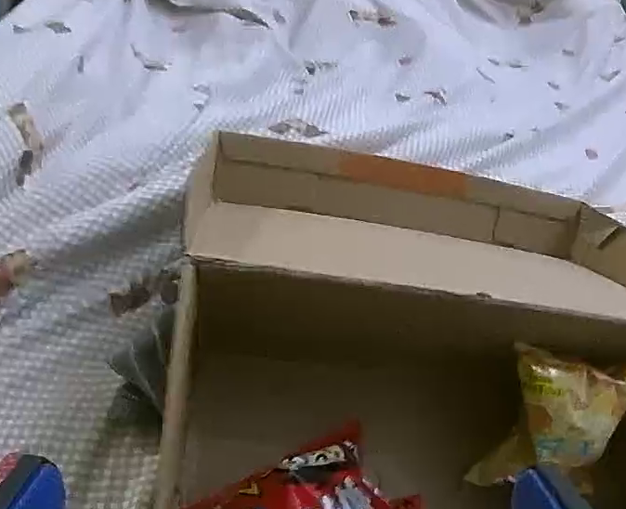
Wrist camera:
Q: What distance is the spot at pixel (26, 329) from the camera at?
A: Approximately 0.330 metres
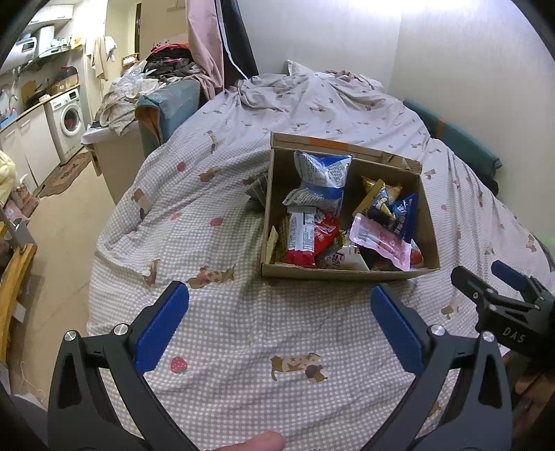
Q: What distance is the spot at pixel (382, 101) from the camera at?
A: Approximately 1.042 metres
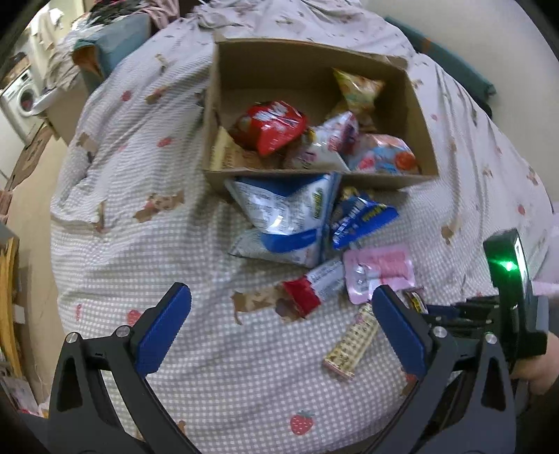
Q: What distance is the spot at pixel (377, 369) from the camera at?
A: Approximately 0.173 metres
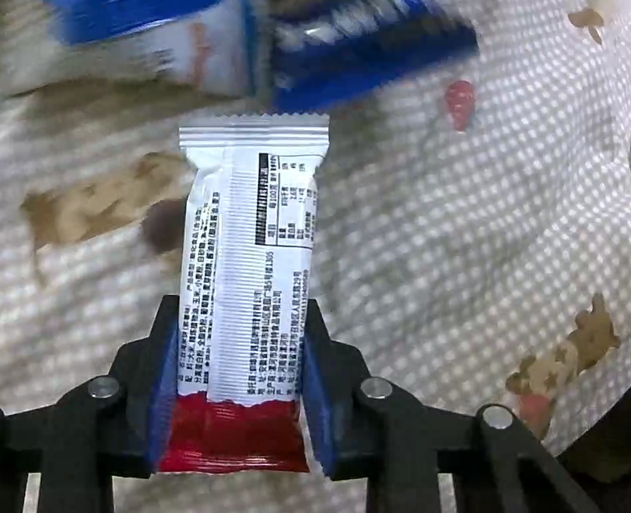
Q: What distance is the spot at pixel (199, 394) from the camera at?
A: Approximately 0.098 metres
